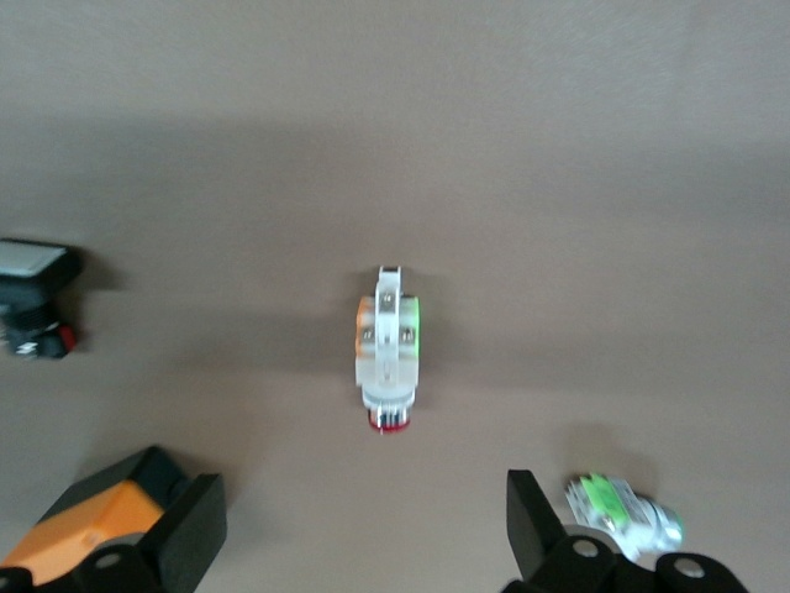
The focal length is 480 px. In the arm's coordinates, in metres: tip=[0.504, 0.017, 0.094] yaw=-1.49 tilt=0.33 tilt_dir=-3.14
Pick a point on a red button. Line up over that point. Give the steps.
Red button: pixel (389, 352)
Spot straight below the gripper: (380, 373)
Offset right in the image: about 0.004 m
Offset up in the image: about 0.012 m
Image right, in the arm's axes = (cos(yaw), sin(yaw)) = (cos(-1.49), sin(-1.49)) = (0.081, -0.997)
Image up, in the arm's axes = (-sin(yaw), cos(yaw)) = (0.997, 0.081)
Move = offset right * image right + offset up * image up = 0.004 * (0.081, -0.997) + 0.012 * (0.997, 0.081) = (0.012, -0.003) m
New position = tip + move = (0.504, 0.017) + (0.012, -0.003) = (0.516, 0.014) m
Distance to move = sqrt(0.012^2 + (-0.003)^2) = 0.012 m
Lined up already (within 0.02 m)? 0.012 < 0.02, so yes
